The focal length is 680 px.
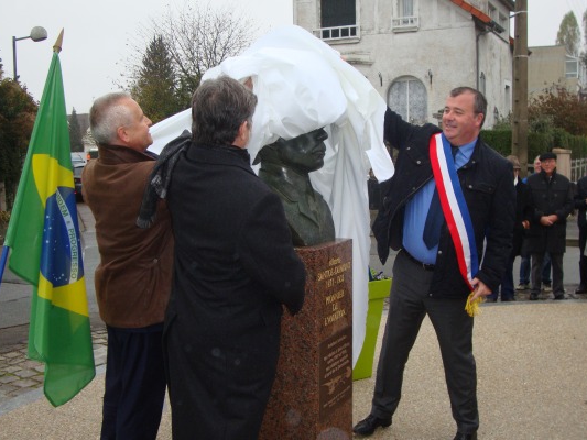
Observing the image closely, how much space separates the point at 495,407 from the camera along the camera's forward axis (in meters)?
4.50

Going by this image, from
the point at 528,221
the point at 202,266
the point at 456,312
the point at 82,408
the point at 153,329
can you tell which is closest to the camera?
the point at 202,266

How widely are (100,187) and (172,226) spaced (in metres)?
0.49

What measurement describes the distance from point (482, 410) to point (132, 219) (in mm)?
2749

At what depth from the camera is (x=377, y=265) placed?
1105 cm

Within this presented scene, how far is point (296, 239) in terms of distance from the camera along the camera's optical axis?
3.34 meters

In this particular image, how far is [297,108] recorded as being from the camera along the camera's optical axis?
3211mm

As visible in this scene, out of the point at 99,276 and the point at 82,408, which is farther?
the point at 82,408

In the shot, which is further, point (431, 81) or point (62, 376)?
point (431, 81)

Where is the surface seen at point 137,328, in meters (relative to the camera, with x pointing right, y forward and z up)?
(-0.71, 3.07, -0.49)

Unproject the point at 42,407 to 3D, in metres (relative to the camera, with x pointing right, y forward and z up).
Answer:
(-1.72, 4.64, -1.28)

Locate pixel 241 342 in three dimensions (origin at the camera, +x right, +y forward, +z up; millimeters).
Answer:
(-194, 2534, -460)

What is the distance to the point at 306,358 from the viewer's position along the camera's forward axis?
3279 mm

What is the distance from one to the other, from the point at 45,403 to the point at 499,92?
2618cm

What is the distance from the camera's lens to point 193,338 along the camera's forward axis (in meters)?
2.57

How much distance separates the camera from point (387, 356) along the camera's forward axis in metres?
3.91

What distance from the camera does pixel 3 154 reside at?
59.6ft

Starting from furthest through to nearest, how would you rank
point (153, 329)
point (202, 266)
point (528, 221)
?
point (528, 221), point (153, 329), point (202, 266)

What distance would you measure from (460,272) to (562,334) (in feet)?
10.3

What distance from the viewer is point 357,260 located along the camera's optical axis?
3894 millimetres

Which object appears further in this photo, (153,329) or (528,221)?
(528,221)

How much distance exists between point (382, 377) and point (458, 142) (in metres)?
1.43

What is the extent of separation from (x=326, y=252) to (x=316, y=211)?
268 mm
